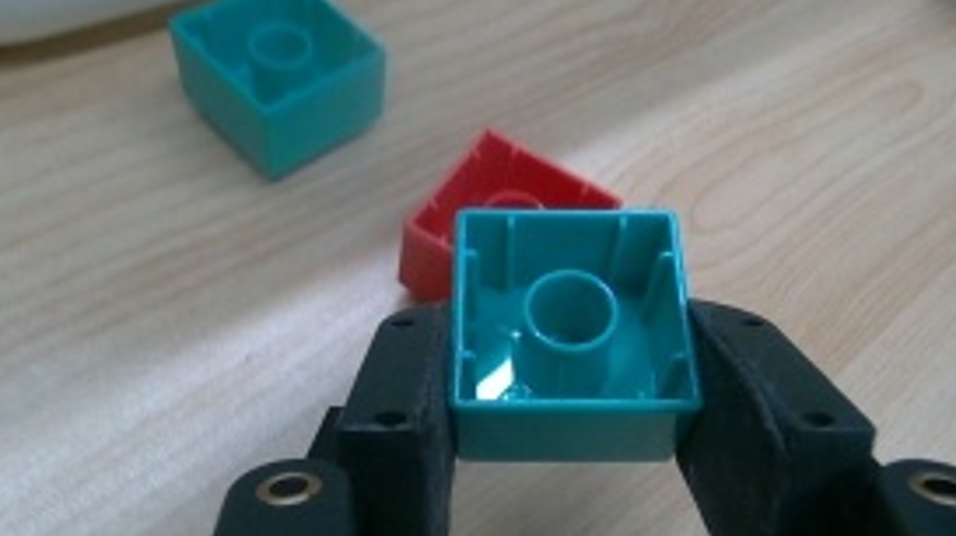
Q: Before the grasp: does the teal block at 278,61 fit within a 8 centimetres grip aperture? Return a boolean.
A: True
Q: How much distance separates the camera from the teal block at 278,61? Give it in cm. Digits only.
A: 16.3
